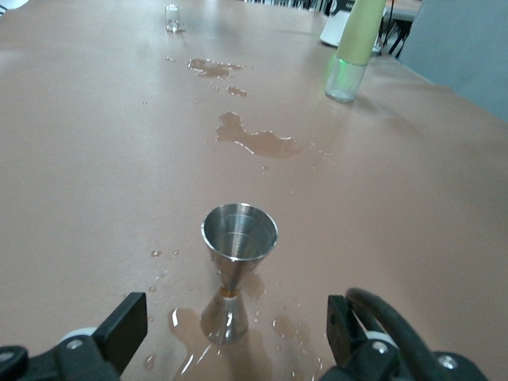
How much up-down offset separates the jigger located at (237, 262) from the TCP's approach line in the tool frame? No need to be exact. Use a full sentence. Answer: In the wrist view, the vertical jog that puts the tool tip in line with the jigger located at (237, 262) is 2 centimetres up.
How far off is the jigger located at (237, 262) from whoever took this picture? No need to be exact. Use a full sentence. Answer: Relative to the camera, the jigger located at (237, 262) sits at a depth of 18 centimetres.
